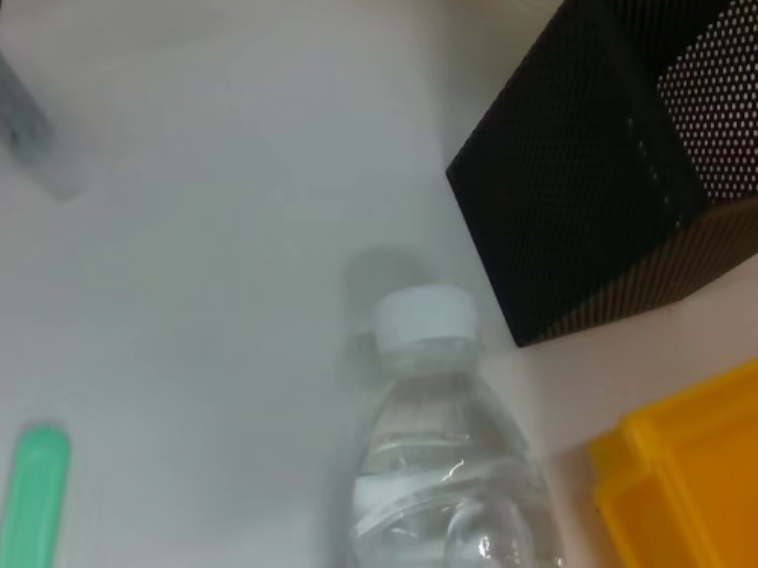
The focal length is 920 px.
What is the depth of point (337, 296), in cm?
30.9
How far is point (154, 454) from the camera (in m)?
0.28
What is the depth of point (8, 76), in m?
0.30
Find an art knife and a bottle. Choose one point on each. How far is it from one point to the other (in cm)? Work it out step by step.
Art knife: pixel (18, 562), depth ≈ 26.3 cm
Bottle: pixel (467, 549), depth ≈ 23.8 cm
Offset across the image ≈ 12.4 cm
Depth offset = 26.3 - 23.8 = 2.5 cm
Distance = √(offset across the image² + depth offset²) = √(12.4² + 2.5²) = 12.6 cm
